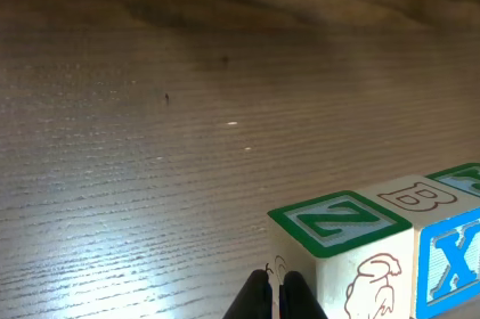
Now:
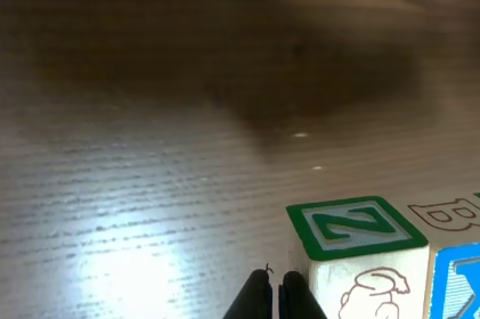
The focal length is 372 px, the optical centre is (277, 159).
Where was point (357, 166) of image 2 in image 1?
[281, 147]
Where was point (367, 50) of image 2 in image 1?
[278, 58]
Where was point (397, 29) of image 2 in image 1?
[299, 42]
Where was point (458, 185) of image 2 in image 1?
[370, 161]
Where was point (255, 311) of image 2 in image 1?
on the gripper
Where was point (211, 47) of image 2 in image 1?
[158, 60]
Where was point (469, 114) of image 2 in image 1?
[369, 104]
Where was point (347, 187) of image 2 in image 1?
[275, 164]
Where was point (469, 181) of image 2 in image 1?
[378, 158]
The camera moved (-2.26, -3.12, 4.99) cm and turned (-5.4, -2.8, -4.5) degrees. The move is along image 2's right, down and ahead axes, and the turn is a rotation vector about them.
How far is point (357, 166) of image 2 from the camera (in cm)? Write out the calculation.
Same point in image 1: (281, 147)
Lens distortion: small
With the camera's turn undone = (281, 147) rotated by (5.4, 2.8, 4.5) degrees = (302, 113)
Parallax in x = 302 - 357 = -55 px
Pixels from centre = 302 - 277 = 25 px
Depth = (focal length * move right - pixels from centre * move ahead) / parallax = (372 * (-2.26) - 25 * 4.99) / (-55) = (-840.72 - 124.75) / (-55) = -965.47 / (-55) = 17.6 cm
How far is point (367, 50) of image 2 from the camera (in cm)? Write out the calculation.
Same point in image 1: (278, 58)
Lens distortion: small
With the camera's turn undone = (278, 58) rotated by (5.4, 2.8, 4.5) degrees = (306, 20)
Parallax in x = 306 - 367 = -61 px
Pixels from centre = 306 - 277 = 29 px
Depth = (focal length * move right - pixels from centre * move ahead) / parallax = (372 * (-2.26) - 29 * 4.99) / (-61) = (-840.72 - 144.71) / (-61) = -985.43 / (-61) = 16.2 cm
